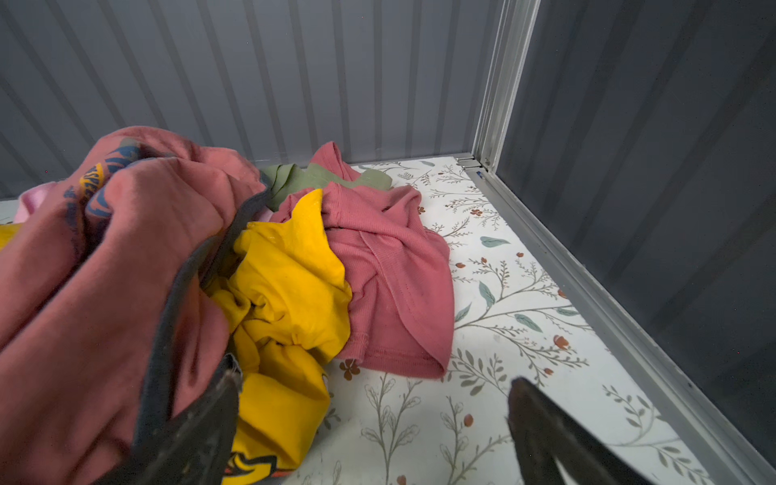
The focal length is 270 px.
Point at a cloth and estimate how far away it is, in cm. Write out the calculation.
Location: (394, 255)
Edge pixels: (381, 191), (398, 373)
Apparent size = sqrt((398 - 381)^2 + (373 - 191)^2) = 183 px
True size: about 17.2 cm
Distance from the camera = focal length * true size / apparent size = 270 * 17.2 / 183 = 25.4 cm
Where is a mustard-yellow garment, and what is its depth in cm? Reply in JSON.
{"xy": [284, 297], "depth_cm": 18.3}
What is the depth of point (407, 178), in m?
0.427
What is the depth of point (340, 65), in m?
0.409
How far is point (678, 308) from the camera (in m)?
0.247
